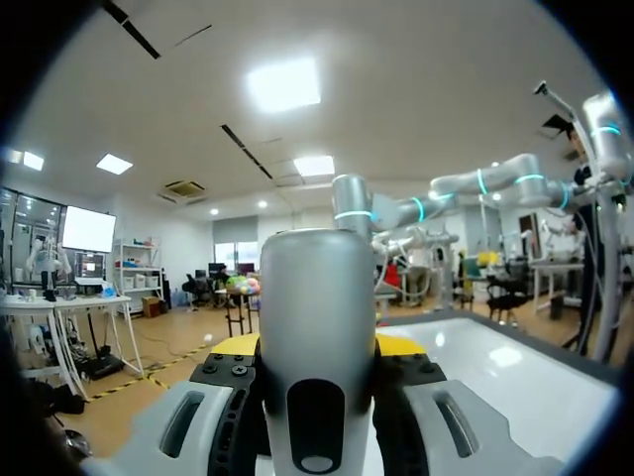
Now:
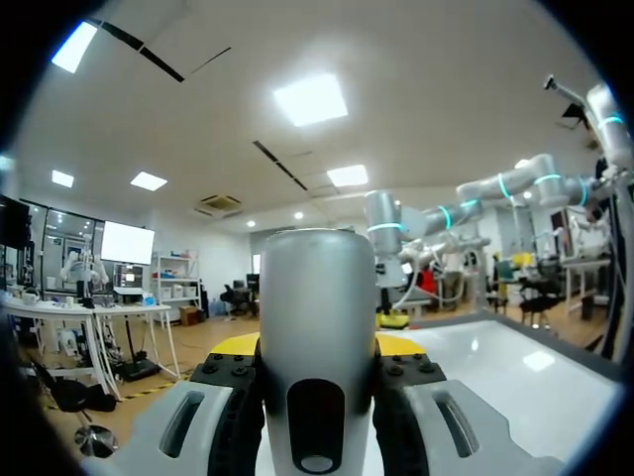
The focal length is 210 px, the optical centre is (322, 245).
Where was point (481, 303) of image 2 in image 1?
[447, 299]
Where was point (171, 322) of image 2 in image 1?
[133, 314]
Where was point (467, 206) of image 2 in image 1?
[441, 200]
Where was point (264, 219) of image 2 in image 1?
[227, 207]
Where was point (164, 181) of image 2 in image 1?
[130, 165]
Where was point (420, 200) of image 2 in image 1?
[387, 195]
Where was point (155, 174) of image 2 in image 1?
[120, 156]
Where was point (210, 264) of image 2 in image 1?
[172, 252]
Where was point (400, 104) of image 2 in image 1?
[377, 97]
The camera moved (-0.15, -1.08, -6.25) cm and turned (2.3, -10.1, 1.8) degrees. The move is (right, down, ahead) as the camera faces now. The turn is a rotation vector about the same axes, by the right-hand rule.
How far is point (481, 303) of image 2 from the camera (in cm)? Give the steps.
Same point in image 1: (447, 299)
Lens distortion: too large to triangulate
Depth ≈ 175.3 cm
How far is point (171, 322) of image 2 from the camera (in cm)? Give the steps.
Same point in image 1: (133, 314)
Lens distortion: too large to triangulate
Depth ≈ 332.7 cm
